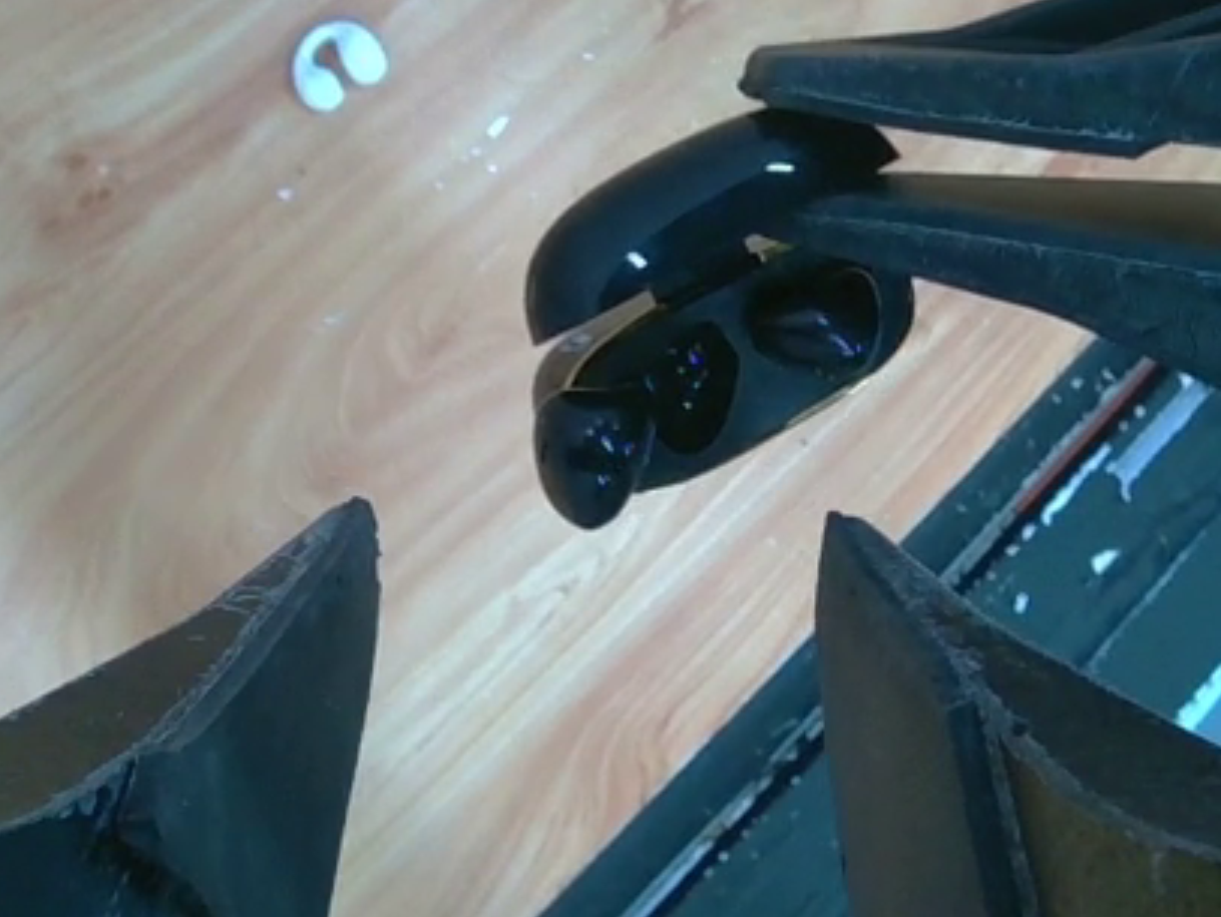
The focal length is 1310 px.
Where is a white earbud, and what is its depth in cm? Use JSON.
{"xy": [356, 46], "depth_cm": 38.4}
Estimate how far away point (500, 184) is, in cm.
41.4
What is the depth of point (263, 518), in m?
0.395
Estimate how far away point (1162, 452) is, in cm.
53.1
